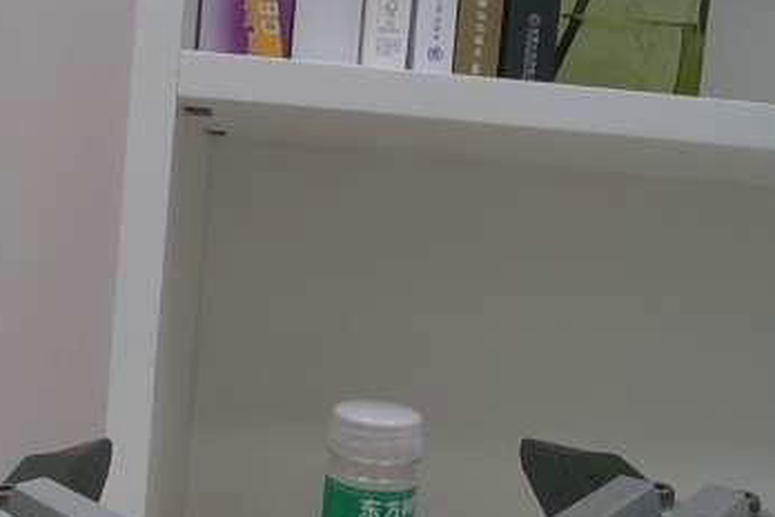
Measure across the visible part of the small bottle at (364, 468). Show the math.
Physical size ≈ 3.7 cm
Edge pixels: (328, 464), (417, 474)
Apparent size = sqrt((417 - 328)^2 + (474 - 464)^2) = 90 px
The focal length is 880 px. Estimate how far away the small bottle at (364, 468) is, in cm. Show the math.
Distance = focal length * physical size / apparent size = 880 * 3.7 / 90 = 36.2 cm
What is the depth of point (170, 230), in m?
0.355
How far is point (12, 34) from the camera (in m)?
0.581
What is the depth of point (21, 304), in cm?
59.4
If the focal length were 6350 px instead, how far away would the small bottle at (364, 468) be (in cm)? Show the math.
Distance = focal length * physical size / apparent size = 6350 * 3.7 / 90 = 261.1 cm
